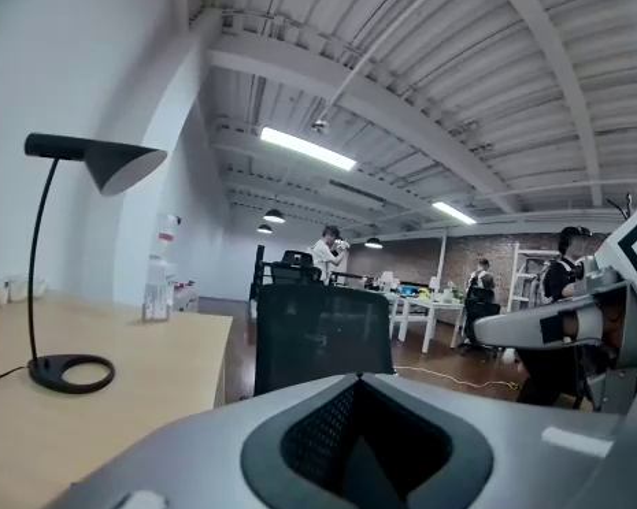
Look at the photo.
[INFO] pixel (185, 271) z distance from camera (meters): 3.15
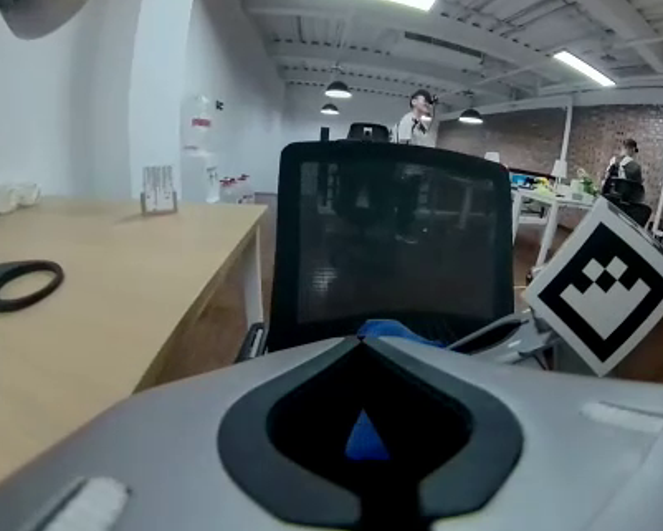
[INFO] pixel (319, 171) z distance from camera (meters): 0.44
